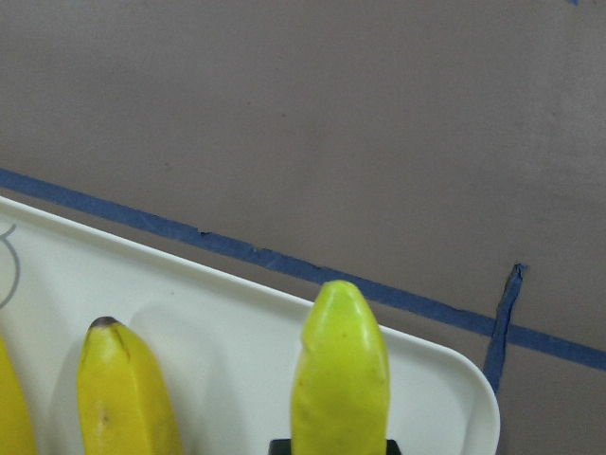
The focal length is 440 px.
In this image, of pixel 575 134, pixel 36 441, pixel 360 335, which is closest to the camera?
pixel 360 335

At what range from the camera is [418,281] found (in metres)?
0.234

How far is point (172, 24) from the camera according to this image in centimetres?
26.6

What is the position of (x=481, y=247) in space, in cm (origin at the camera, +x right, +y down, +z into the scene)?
(9.5, 1.0, 23.6)

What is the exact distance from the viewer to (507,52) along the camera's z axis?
257 millimetres

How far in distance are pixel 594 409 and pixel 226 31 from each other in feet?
0.943

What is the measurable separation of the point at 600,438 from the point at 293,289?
0.170m

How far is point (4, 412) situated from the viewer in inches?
7.67

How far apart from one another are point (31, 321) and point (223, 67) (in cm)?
17.7

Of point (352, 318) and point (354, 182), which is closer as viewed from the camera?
point (352, 318)

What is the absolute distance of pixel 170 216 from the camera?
24.4 centimetres

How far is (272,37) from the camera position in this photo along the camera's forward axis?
0.263 m

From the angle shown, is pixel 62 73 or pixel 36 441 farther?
pixel 62 73

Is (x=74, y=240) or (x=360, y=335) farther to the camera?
(x=74, y=240)

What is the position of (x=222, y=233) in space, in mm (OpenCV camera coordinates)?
(-45, 2, 241)

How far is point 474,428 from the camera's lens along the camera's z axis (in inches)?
8.44

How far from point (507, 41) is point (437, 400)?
0.207 m

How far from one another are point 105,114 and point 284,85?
4.16 inches

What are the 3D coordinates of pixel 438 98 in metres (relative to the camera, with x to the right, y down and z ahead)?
(0.078, -0.076, 0.253)

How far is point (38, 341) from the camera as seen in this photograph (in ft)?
0.761

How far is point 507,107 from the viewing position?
251 millimetres

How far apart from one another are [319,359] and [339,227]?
0.382ft

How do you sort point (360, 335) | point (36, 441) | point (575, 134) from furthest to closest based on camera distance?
1. point (575, 134)
2. point (36, 441)
3. point (360, 335)
